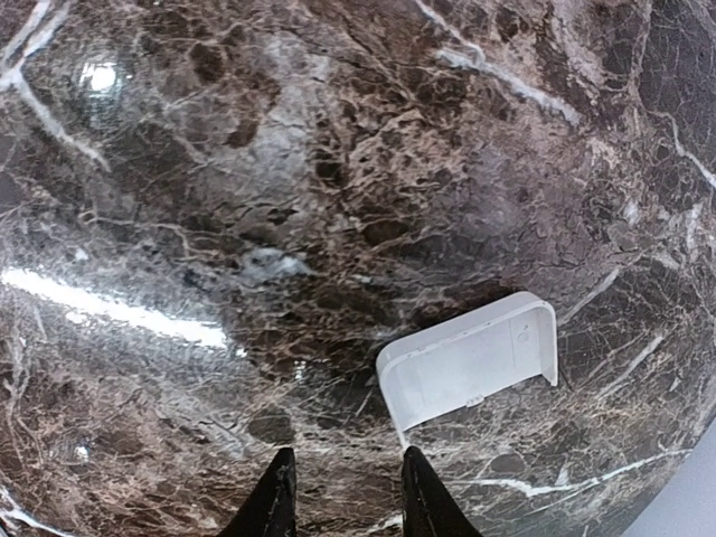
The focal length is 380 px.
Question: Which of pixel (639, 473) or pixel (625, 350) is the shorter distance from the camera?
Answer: pixel (625, 350)

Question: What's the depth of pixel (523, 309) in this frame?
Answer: 10.0 cm

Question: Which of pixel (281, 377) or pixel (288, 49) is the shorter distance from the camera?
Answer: pixel (288, 49)

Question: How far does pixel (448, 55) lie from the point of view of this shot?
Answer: 8.5 cm

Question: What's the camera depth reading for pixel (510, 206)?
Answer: 10.0 cm

